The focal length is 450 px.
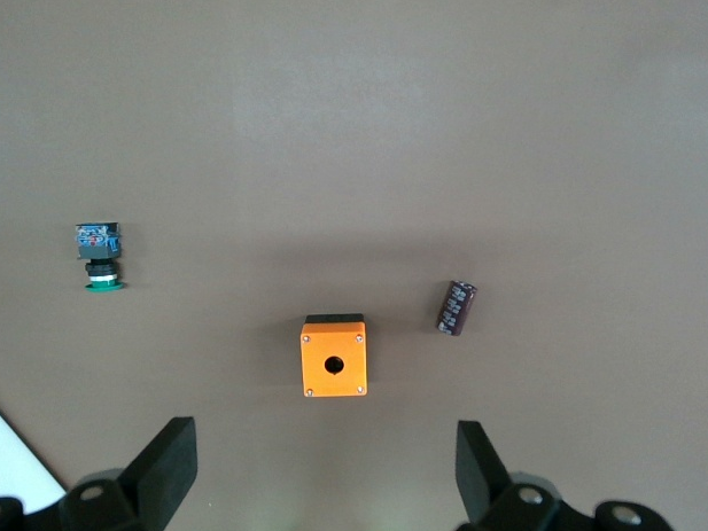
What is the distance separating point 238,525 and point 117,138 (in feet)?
1.750

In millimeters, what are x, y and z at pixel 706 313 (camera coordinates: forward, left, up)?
(552, -448, -61)

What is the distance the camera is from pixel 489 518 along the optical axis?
0.098 metres

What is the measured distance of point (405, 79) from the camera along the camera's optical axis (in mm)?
486

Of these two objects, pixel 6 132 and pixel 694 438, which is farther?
pixel 694 438

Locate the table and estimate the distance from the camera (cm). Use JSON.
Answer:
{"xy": [324, 468], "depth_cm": 59.8}

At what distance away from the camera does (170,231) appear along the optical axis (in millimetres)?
522

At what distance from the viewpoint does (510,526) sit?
0.094 meters

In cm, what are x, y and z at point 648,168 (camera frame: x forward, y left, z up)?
(51.0, -34.4, 11.4)

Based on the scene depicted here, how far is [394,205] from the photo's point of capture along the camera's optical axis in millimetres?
517

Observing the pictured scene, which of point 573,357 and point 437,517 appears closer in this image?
point 573,357

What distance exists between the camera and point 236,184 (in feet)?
1.674

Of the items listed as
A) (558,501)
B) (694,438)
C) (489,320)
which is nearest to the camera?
(558,501)

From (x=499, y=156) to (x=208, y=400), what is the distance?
0.470m

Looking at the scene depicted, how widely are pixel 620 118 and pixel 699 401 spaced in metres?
0.394

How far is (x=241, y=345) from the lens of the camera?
0.556 m

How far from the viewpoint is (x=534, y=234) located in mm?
527

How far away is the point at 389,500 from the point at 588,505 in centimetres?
28.3
